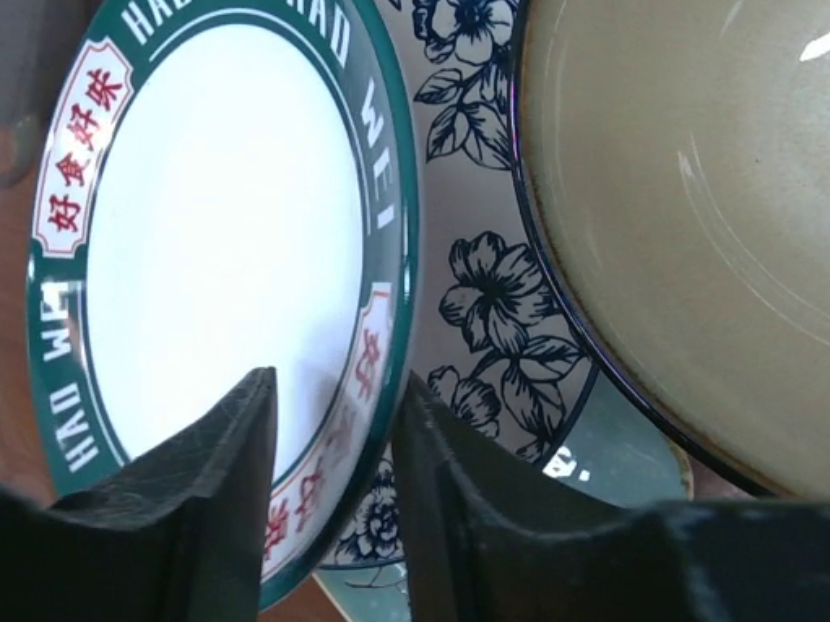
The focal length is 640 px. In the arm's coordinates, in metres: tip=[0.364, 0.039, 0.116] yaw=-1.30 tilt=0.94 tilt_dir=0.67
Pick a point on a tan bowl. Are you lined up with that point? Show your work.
Tan bowl: pixel (678, 132)
Where the gripper would land if it went straight down: (330, 380)
Error right in the image ≈ 0.071 m
Error up in the image ≈ 0.049 m
Image right, in the arm's axes = (cos(yaw), sin(yaw)) = (cos(-1.30), sin(-1.30)) = (0.267, -0.964)
Image up, in the arm's axes = (-sin(yaw), cos(yaw)) = (0.964, 0.267)
Move = error right × image right + error up × image up = 0.071 × (0.267, -0.964) + 0.049 × (0.964, 0.267) = (0.066, -0.055) m
New position = tip + move = (0.364, 0.039) + (0.066, -0.055) = (0.430, -0.016) m
Distance to move = √(0.066² + (-0.055)²) = 0.086 m
Lined up (within 0.02 m)? 0.086 ≥ 0.02, so no
